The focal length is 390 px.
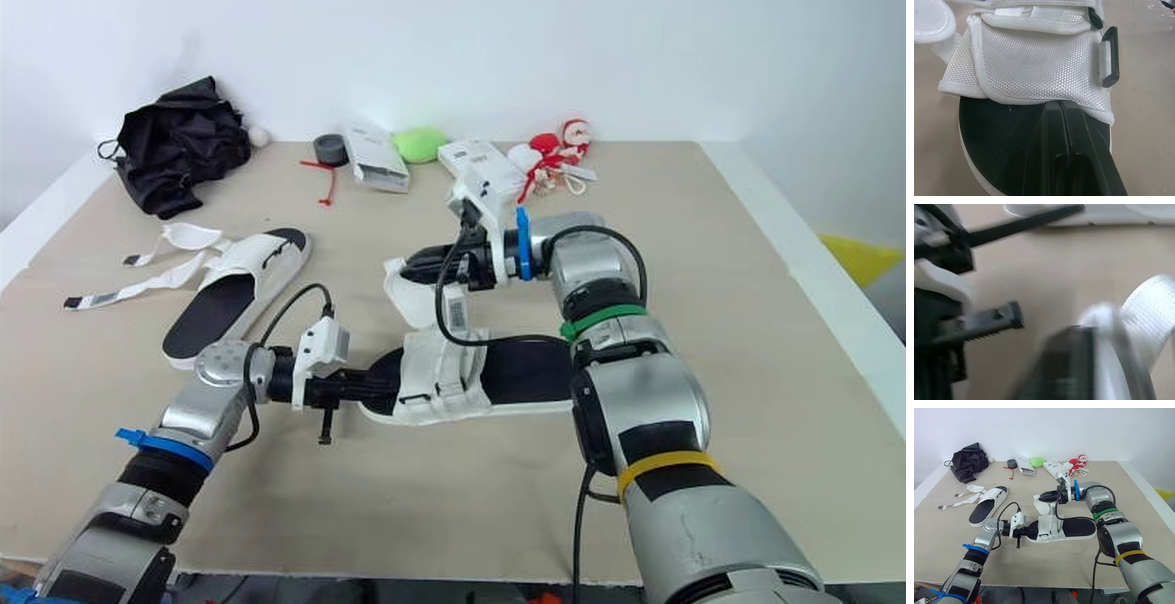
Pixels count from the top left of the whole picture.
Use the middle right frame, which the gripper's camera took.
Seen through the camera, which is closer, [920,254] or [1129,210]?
[920,254]

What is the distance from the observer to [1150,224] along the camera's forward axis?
33.0 cm

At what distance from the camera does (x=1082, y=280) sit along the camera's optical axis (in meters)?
0.301

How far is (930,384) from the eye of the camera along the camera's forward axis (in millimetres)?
202

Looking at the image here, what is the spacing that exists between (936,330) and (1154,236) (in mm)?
198

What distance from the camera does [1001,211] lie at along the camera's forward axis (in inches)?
15.10

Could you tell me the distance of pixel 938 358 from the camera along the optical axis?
0.690ft

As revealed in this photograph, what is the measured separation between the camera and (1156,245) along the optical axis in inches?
12.25

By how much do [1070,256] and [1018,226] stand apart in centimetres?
12.1

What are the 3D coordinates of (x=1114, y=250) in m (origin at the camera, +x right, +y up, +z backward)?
(0.057, 0.042, -0.316)

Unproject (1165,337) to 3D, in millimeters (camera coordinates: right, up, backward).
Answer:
(30, -9, -94)

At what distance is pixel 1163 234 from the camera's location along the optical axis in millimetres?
318

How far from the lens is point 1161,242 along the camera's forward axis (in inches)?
12.28

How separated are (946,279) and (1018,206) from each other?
0.169 meters

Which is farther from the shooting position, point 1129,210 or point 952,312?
point 1129,210
